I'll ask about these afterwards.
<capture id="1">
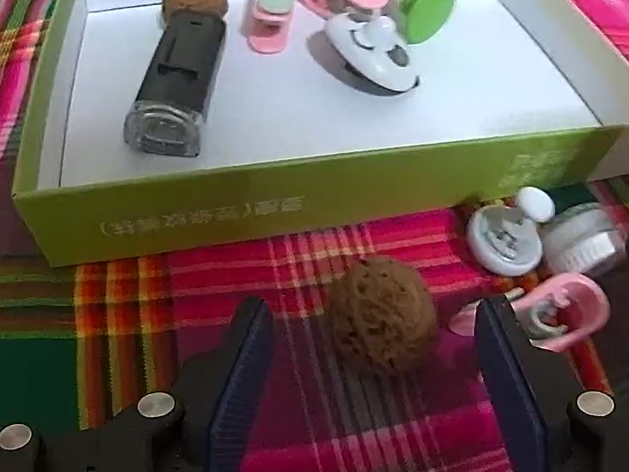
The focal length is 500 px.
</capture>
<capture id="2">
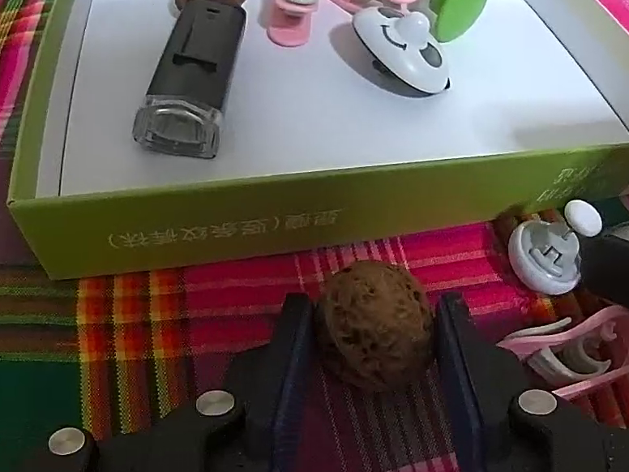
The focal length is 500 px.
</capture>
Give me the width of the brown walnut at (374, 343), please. 0.026 metres
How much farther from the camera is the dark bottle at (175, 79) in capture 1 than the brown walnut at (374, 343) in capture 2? 0.056 metres
